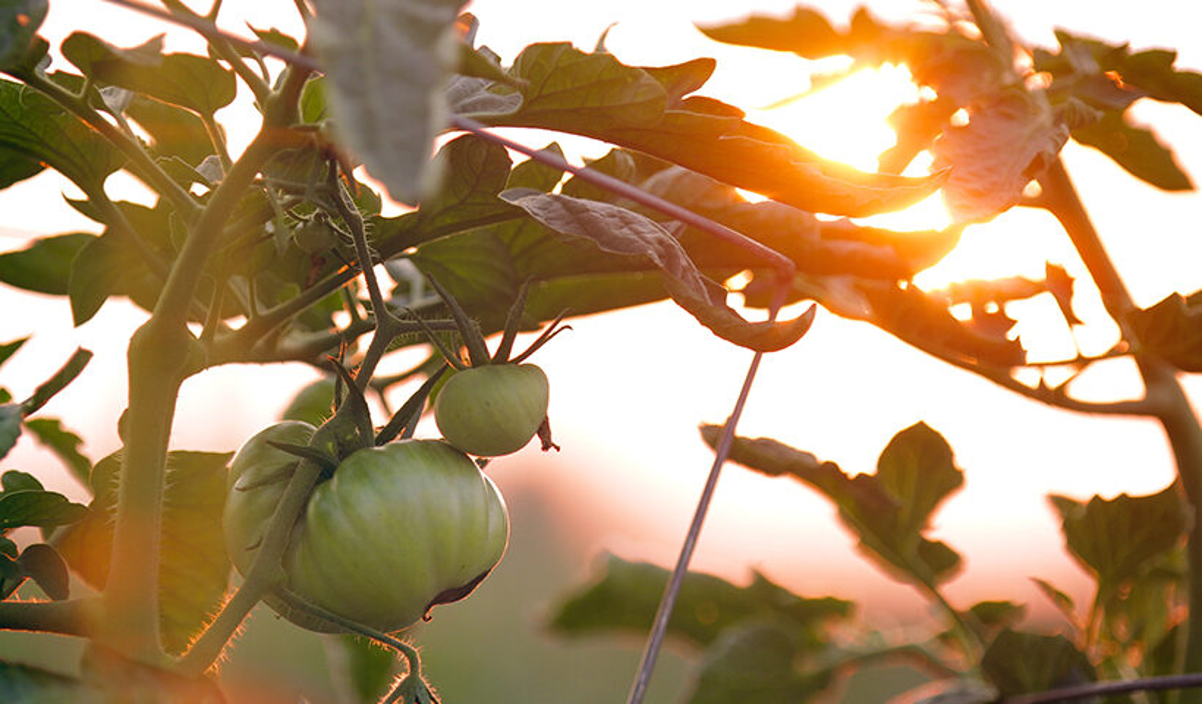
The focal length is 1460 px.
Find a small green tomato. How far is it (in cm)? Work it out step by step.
Pixel: (493, 408)
Edges: (437, 424), (550, 387)
Size in the image = √((550 - 437)² + (424 - 387)²) = 119 px
Physical size ≈ 3.6 cm
Depth = focal length · physical size / size in the image = 1460 · 3.6 / 119 = 44.2 cm
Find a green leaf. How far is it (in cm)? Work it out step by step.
Pixel: (660, 255)
Edges: (507, 191), (792, 343)
Size in the image = √((792 - 507)² + (343 - 191)²) = 323 px
Physical size ≈ 9.2 cm
Depth = focal length · physical size / size in the image = 1460 · 9.2 / 323 = 41.6 cm
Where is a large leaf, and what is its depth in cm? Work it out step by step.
Pixel: (694, 132)
Edges: (478, 88), (909, 203)
Size in the image = √((909 - 478)² + (203 - 88)²) = 446 px
Physical size ≈ 13.0 cm
Depth = focal length · physical size / size in the image = 1460 · 13.0 / 446 = 42.6 cm
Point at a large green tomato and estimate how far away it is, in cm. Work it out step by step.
Pixel: (374, 527)
Edges: (227, 515), (506, 541)
Size in the image = √((506 - 227)² + (541 - 515)²) = 280 px
Physical size ≈ 8.4 cm
Depth = focal length · physical size / size in the image = 1460 · 8.4 / 280 = 43.8 cm
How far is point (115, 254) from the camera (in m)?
0.49
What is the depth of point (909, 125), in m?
0.61
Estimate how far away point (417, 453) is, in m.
0.44
